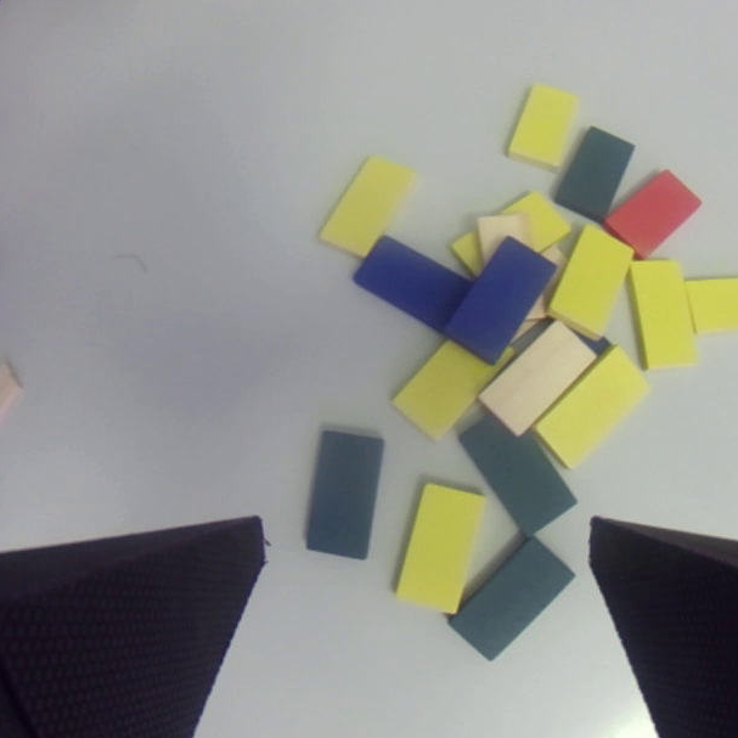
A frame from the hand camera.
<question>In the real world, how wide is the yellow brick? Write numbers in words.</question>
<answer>two centimetres</answer>
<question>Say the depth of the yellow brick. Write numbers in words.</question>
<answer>eighteen centimetres</answer>
